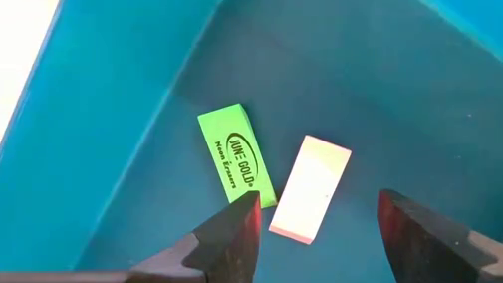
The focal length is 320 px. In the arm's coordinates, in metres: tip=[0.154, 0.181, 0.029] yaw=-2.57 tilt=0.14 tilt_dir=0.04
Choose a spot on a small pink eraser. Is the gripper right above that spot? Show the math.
Small pink eraser: pixel (323, 157)
Spot straight below the gripper: (326, 169)
Offset right in the image: about -0.001 m
Offset up in the image: about 0.006 m
Image right, in the arm's axes = (cos(yaw), sin(yaw)) = (cos(-2.57), sin(-2.57)) = (-0.841, -0.541)
Image up, in the arm's axes = (-sin(yaw), cos(yaw)) = (0.541, -0.841)
Move = offset right * image right + offset up * image up = -0.001 * (-0.841, -0.541) + 0.006 * (0.541, -0.841) = (0.004, -0.005) m
Target = tip + move = (0.154, 0.181) + (0.004, -0.005) = (0.158, 0.176) m
Length of the move = sqrt(0.004^2 + (-0.005)^2) = 0.006 m
Lined up (within 0.02 m)? 0.006 < 0.02, so yes
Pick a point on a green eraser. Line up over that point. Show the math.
Green eraser: pixel (225, 127)
Spot straight below the gripper: (326, 169)
Offset right in the image: about -0.043 m
Offset up in the image: about 0.020 m
Image right, in the arm's axes = (cos(yaw), sin(yaw)) = (cos(-2.57), sin(-2.57)) = (-0.841, -0.541)
Image up, in the arm's axes = (-sin(yaw), cos(yaw)) = (0.541, -0.841)
Move = offset right * image right + offset up * image up = -0.043 * (-0.841, -0.541) + 0.020 * (0.541, -0.841) = (0.047, 0.006) m
Target = tip + move = (0.154, 0.181) + (0.047, 0.006) = (0.201, 0.187) m
Length of the move = sqrt(0.047^2 + 0.006^2) = 0.047 m
Lined up before the move (within 0.02 m)? 0.047 >= 0.02, so no
